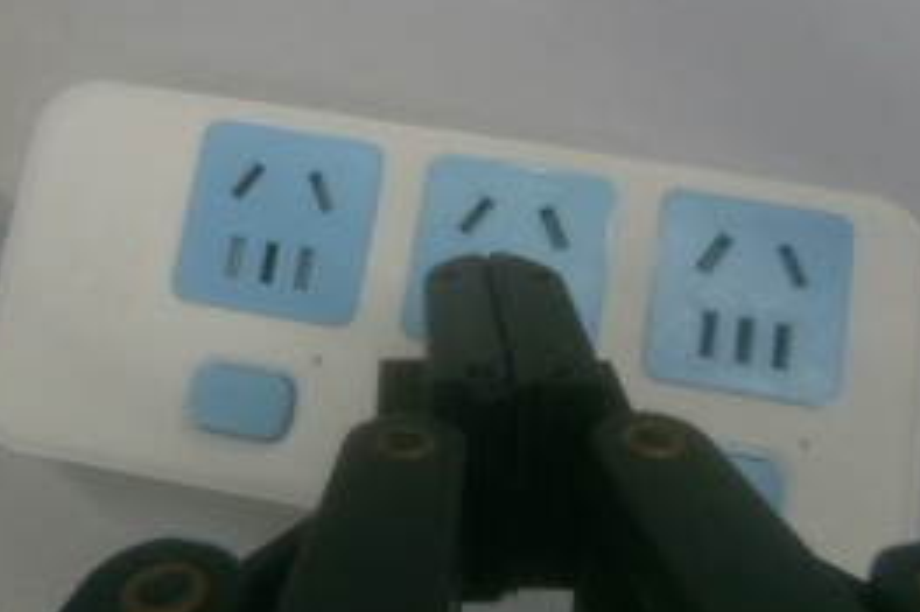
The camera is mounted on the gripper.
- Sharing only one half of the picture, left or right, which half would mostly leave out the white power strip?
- right
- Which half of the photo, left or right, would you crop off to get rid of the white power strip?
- left
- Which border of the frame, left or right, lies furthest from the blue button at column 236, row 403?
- right
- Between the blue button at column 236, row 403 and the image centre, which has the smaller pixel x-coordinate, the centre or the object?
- the object
